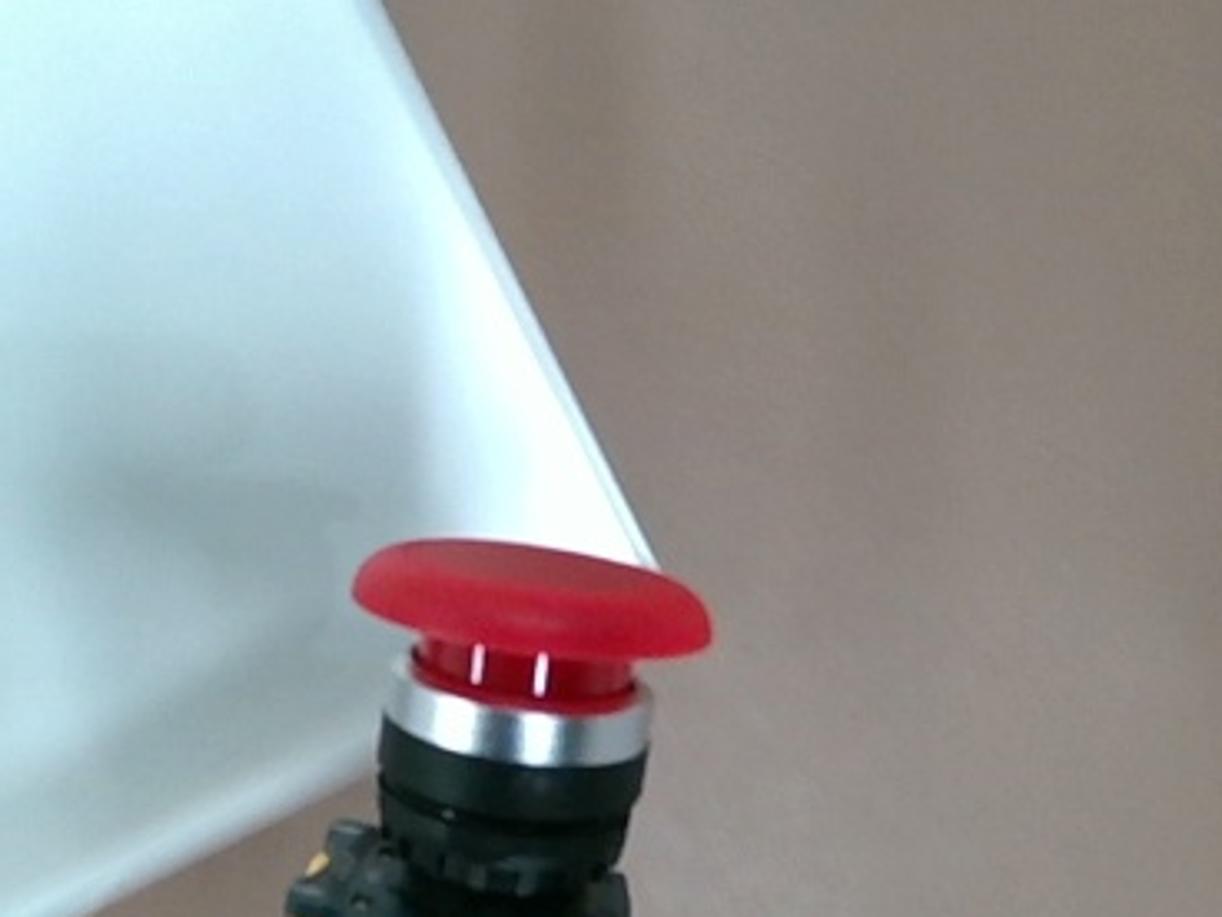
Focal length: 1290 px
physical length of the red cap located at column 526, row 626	36 millimeters
